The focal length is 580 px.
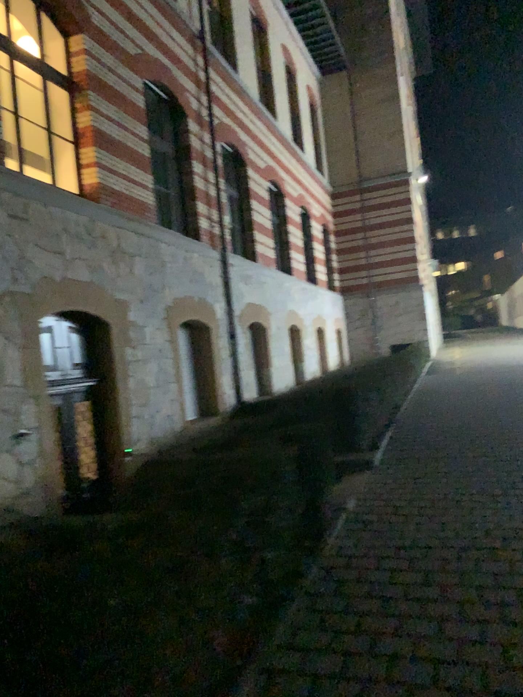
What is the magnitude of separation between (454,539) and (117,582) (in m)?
2.72

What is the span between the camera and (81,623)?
5.95 ft

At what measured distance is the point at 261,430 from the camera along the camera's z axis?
4.63 m

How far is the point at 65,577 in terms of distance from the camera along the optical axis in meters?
1.93

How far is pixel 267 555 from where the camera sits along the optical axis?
125 inches

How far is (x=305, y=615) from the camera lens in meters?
3.11

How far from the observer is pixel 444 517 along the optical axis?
4492mm

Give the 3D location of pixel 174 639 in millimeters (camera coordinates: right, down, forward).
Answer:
(-345, 1199, 2328)

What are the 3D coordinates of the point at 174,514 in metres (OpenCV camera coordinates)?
(-0.38, 0.77, 2.59)

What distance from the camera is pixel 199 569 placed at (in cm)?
261

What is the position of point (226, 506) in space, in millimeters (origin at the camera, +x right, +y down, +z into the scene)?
(-174, 842, 2951)

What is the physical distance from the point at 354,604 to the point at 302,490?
144 centimetres

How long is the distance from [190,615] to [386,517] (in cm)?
251

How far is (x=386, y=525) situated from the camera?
4.46 meters

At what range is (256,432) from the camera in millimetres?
4469
